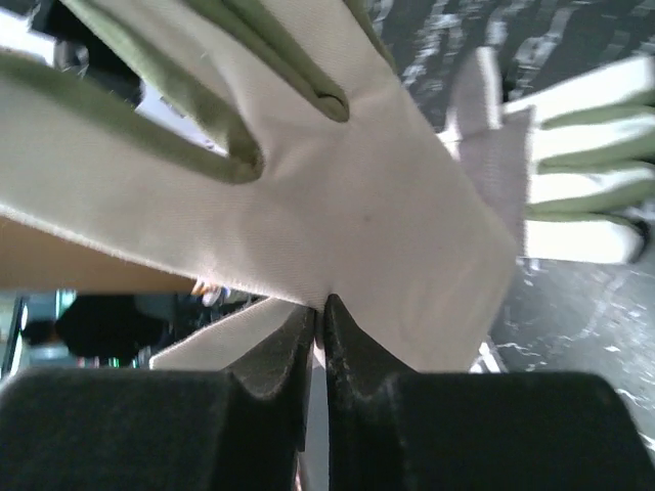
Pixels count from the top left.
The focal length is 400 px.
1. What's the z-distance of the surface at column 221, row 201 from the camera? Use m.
0.114 m
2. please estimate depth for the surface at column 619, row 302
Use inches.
10.9 in
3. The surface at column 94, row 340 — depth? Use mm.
2489 mm
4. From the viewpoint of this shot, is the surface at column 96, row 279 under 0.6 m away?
No
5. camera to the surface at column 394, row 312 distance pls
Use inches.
6.5 in
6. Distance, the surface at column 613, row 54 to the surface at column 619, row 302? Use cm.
17.8 cm
